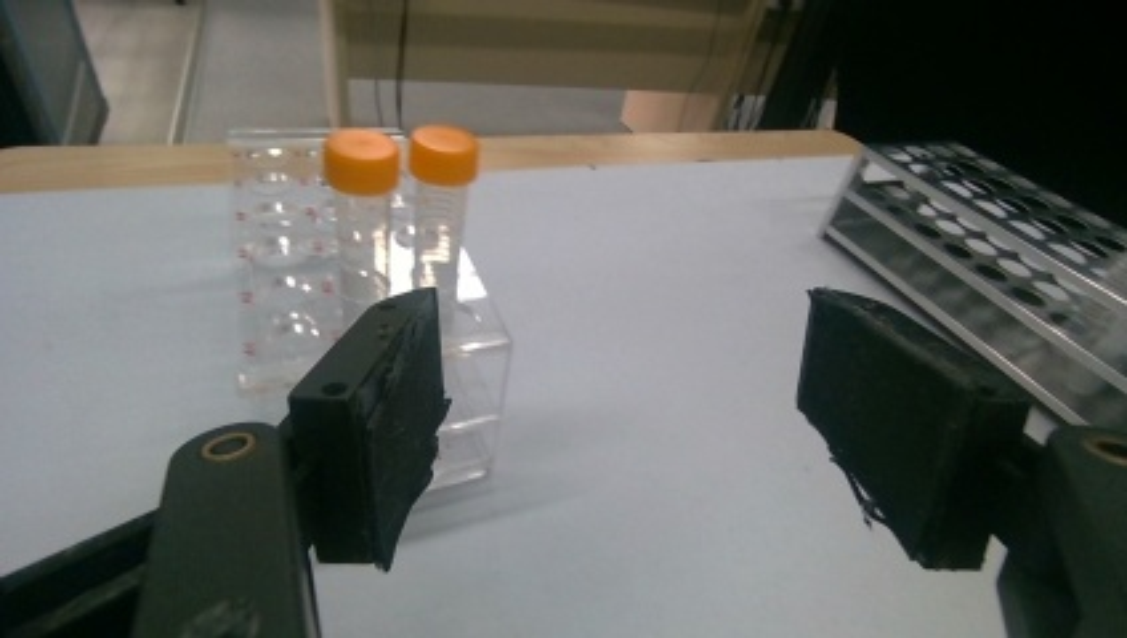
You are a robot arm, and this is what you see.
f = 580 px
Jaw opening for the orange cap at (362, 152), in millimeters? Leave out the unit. 19
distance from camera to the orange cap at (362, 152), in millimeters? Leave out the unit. 158
